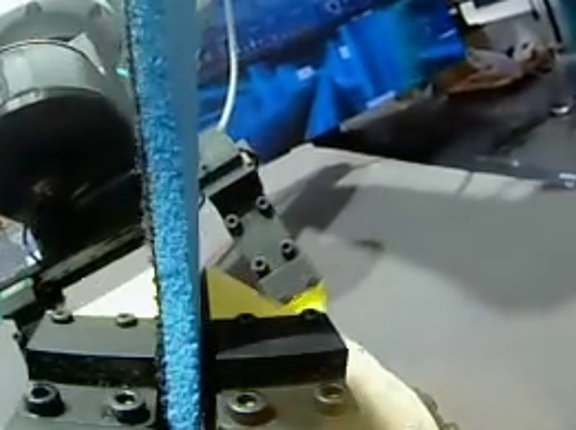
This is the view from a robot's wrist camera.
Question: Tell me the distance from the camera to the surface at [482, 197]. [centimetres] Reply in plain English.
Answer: 42.3 cm from the camera.

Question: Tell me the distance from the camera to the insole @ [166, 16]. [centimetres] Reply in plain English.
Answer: 5.7 cm from the camera.

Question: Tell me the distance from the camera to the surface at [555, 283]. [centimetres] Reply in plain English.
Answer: 26.7 cm from the camera.

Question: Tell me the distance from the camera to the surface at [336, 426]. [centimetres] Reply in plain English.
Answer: 7.7 cm from the camera.

